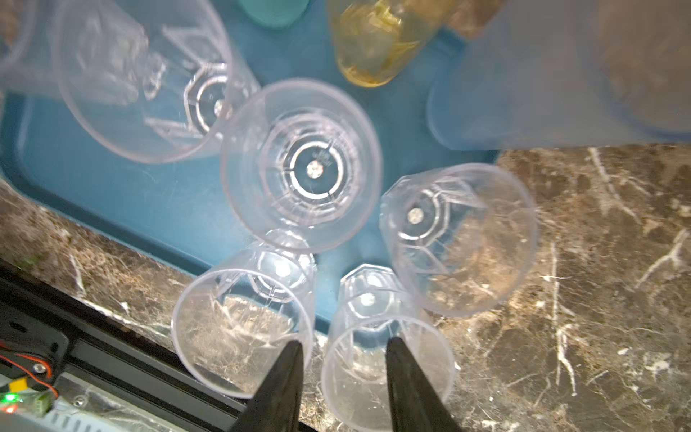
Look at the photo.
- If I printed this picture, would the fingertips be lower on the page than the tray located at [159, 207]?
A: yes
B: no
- A
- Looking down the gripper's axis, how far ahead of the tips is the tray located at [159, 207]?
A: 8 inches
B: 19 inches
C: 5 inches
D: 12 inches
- C
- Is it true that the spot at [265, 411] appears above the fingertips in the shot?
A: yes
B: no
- B
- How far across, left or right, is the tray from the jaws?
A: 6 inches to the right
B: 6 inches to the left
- B
